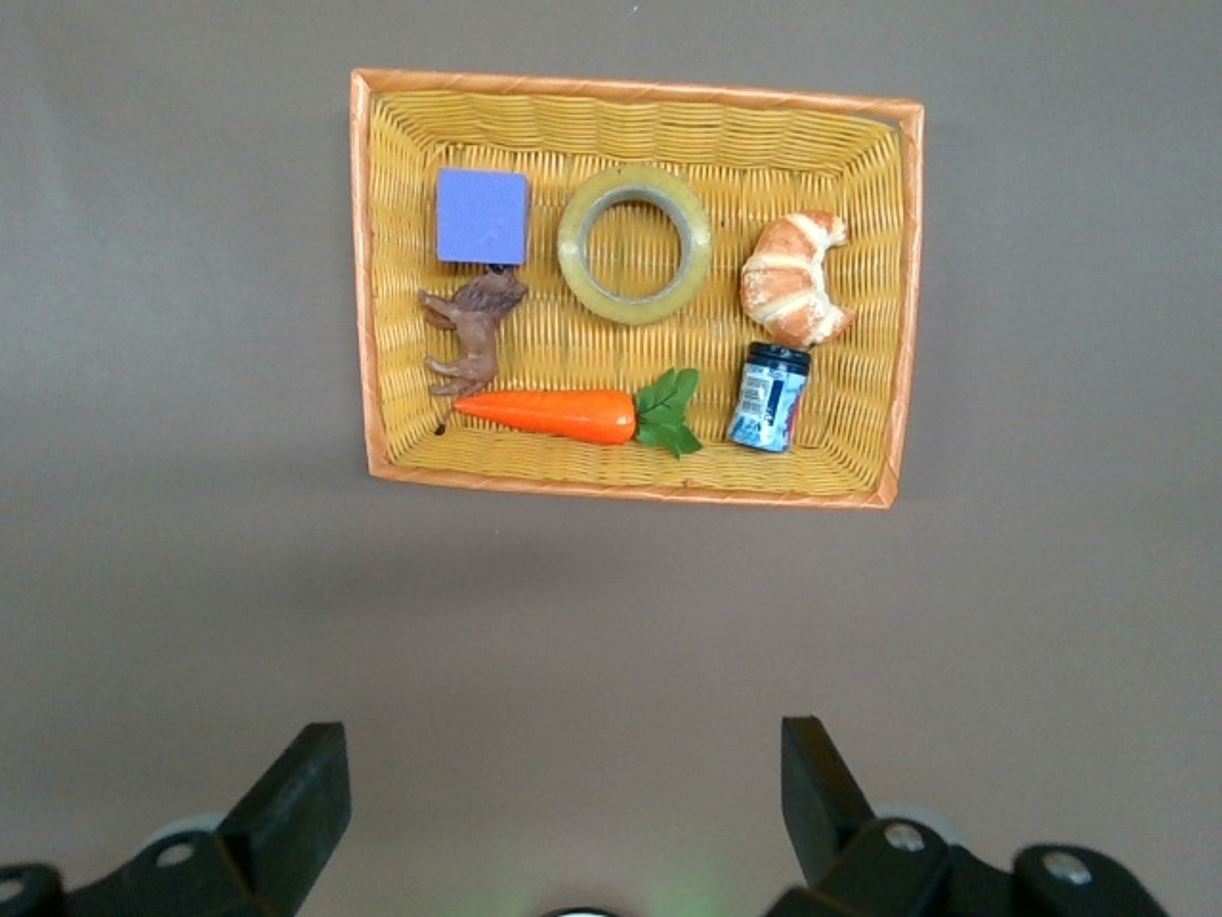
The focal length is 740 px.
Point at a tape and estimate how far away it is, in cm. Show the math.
Location: (655, 186)
Edge pixels: (634, 165), (634, 323)
Span in pixels = 323 - 165 = 158 px
True span ~ 11.2 cm
Distance from the camera = focal length * true span / span in pixels = 740 * 11.2 / 158 = 52.5 cm
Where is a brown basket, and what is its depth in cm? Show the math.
Location: (760, 153)
Edge pixels: (357, 276), (915, 305)
Span in pixels = sqrt((915 - 357)**2 + (305 - 276)**2) = 559 px
True span ~ 39.5 cm
Distance from the camera = focal length * true span / span in pixels = 740 * 39.5 / 559 = 52.3 cm
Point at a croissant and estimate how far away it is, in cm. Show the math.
Location: (783, 291)
Edge pixels: (789, 215), (801, 346)
Span in pixels = sqrt((801 - 789)**2 + (346 - 215)**2) = 132 px
True span ~ 9.6 cm
Distance from the camera = focal length * true span / span in pixels = 740 * 9.6 / 132 = 53.8 cm
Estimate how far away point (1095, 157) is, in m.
0.564
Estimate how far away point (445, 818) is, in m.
0.662
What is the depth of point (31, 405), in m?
0.599
